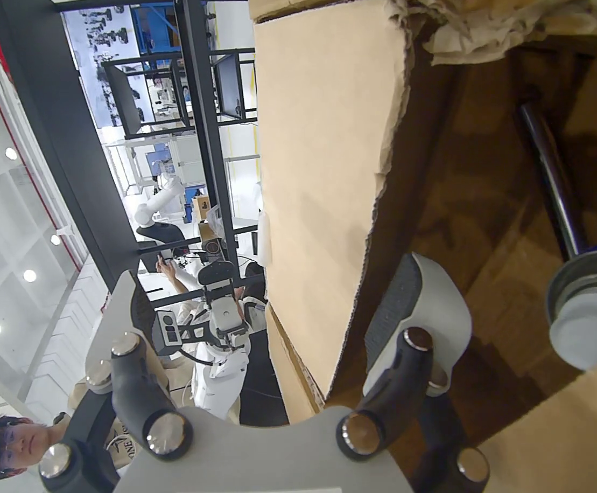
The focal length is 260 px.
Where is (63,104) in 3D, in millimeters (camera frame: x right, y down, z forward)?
(-535, -322, 521)

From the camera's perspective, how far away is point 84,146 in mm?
595

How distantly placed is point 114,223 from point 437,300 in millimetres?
842

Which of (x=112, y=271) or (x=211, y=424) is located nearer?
(x=211, y=424)

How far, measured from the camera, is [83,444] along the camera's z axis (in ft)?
0.195

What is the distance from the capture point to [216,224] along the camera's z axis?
756 mm

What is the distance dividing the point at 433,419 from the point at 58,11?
1.025 meters

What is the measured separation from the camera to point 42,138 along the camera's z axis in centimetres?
44.0

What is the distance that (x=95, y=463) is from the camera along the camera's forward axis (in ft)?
0.195

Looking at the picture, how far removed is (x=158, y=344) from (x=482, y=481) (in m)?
0.412

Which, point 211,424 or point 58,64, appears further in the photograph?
point 58,64

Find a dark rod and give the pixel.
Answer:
[547,166]

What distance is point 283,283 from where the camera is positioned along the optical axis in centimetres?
22.4

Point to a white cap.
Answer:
(584,311)

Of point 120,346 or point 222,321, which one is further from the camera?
point 222,321

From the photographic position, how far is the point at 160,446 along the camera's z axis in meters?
0.053

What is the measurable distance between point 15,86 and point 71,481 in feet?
2.145

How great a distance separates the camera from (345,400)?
19.4 cm

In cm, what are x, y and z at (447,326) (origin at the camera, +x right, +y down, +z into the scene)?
(4.5, 2.5, 8.2)
